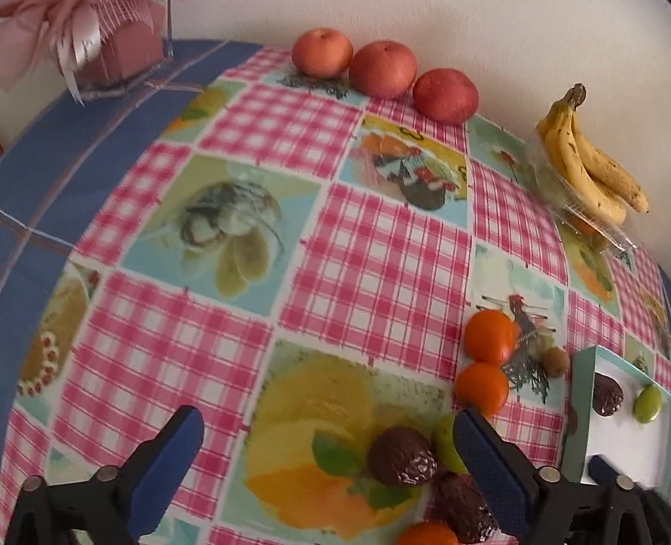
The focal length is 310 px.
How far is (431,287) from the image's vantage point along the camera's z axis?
0.711 ft

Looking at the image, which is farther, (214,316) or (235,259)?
(235,259)

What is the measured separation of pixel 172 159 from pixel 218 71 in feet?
0.574

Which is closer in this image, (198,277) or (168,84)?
(198,277)

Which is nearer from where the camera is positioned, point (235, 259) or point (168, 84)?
point (235, 259)

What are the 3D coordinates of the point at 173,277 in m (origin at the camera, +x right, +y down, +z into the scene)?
(-0.105, 0.000, 0.183)

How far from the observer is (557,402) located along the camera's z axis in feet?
0.643

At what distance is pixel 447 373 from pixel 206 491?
0.169m

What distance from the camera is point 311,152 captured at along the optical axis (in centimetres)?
25.1

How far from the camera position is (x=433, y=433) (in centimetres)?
14.4

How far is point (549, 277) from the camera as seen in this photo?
0.811 feet

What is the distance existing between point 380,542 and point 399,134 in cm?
34.2

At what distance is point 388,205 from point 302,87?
0.186 m

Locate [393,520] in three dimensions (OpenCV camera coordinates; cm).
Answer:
(3.7, 14.6, 13.9)

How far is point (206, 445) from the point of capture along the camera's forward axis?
0.463 ft

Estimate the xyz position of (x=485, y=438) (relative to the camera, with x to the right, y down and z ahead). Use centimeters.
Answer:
(4.8, 5.0, 7.9)

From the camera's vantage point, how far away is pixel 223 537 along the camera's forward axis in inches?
4.59

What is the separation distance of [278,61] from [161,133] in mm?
198

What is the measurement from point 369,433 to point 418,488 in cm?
5.0

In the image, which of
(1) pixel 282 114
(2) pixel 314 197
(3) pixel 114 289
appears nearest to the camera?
(3) pixel 114 289

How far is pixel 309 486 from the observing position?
142 mm

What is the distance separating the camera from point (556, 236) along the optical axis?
0.282m

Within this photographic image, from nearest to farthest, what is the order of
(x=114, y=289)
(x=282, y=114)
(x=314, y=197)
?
1. (x=114, y=289)
2. (x=314, y=197)
3. (x=282, y=114)
